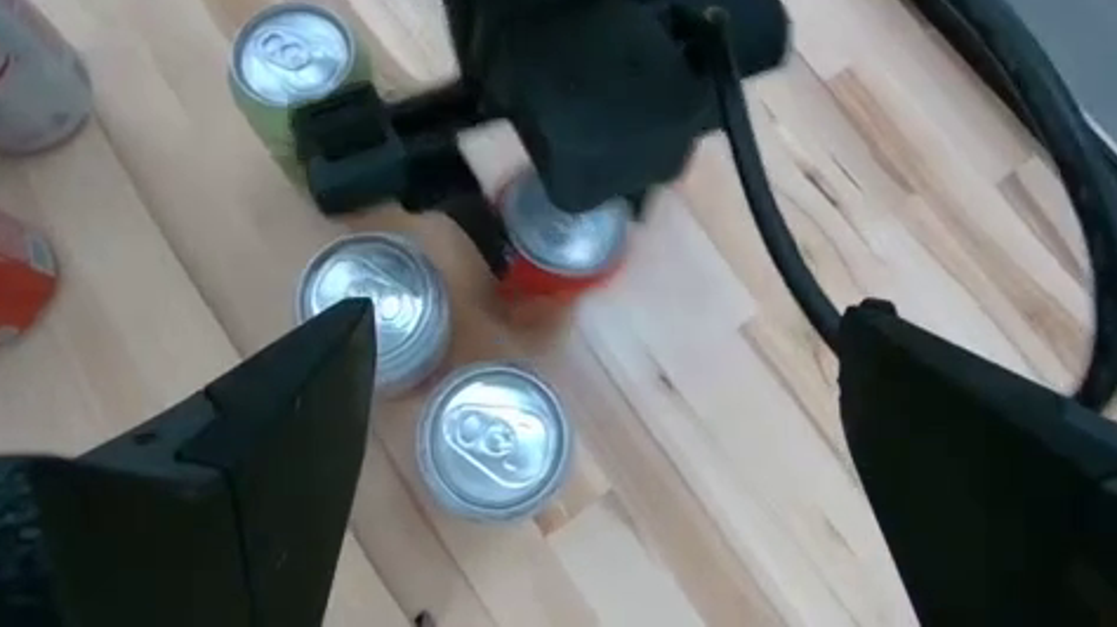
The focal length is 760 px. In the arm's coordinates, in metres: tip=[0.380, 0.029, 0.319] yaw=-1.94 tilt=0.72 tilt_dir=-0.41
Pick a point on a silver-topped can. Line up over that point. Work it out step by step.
Silver-topped can: pixel (493, 425)
Spot straight below the gripper: (550, 433)
Gap right in the picture: about -0.022 m
Gap up in the picture: about 0.002 m
Picture right, in the arm's axes = (cos(yaw), sin(yaw)) = (cos(-1.94), sin(-1.94)) = (-0.361, -0.933)
Picture up, in the arm's axes = (-sin(yaw), cos(yaw)) = (0.933, -0.361)
Move = gap right * picture right + gap up * picture up = -0.022 * (-0.361, -0.933) + 0.002 * (0.933, -0.361) = (0.010, 0.020) m
New position = tip + move = (0.380, 0.029) + (0.010, 0.020) = (0.390, 0.049) m
Distance to move = sqrt(0.010^2 + 0.020^2) = 0.022 m
Already lined up (within 0.02 m)? 0.022 >= 0.02, so no
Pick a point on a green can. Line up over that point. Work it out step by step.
Green can: pixel (300, 60)
Spot straight below the gripper: (550, 433)
Gap right in the picture: about -0.113 m
Gap up in the picture: about 0.160 m
Picture right, in the arm's axes = (cos(yaw), sin(yaw)) = (cos(-1.94), sin(-1.94)) = (-0.361, -0.933)
Picture up, in the arm's axes = (-sin(yaw), cos(yaw)) = (0.933, -0.361)
Move = gap right * picture right + gap up * picture up = -0.113 * (-0.361, -0.933) + 0.160 * (0.933, -0.361) = (0.190, 0.048) m
New position = tip + move = (0.380, 0.029) + (0.190, 0.048) = (0.570, 0.077) m
Distance to move = sqrt(0.190^2 + 0.048^2) = 0.196 m
Already lined up (within 0.02 m)? 0.196 >= 0.02, so no
